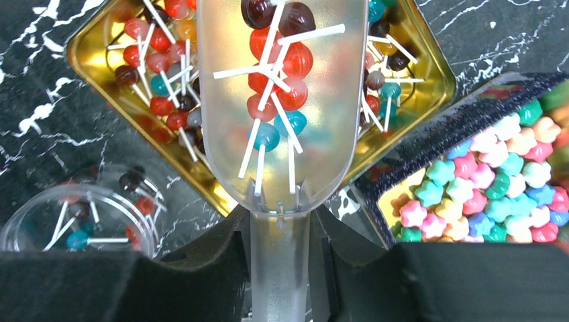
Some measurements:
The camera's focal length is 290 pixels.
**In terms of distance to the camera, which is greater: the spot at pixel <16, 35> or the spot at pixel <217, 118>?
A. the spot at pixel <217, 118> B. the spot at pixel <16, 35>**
B. the spot at pixel <16, 35>

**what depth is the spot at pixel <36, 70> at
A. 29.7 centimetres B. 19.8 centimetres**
B. 19.8 centimetres

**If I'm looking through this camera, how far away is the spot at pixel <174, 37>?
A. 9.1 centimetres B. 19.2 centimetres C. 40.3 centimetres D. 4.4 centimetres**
B. 19.2 centimetres

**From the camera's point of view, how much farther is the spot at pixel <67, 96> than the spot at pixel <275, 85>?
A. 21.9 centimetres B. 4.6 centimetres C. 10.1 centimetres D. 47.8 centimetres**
C. 10.1 centimetres

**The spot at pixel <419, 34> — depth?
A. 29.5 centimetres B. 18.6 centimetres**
B. 18.6 centimetres

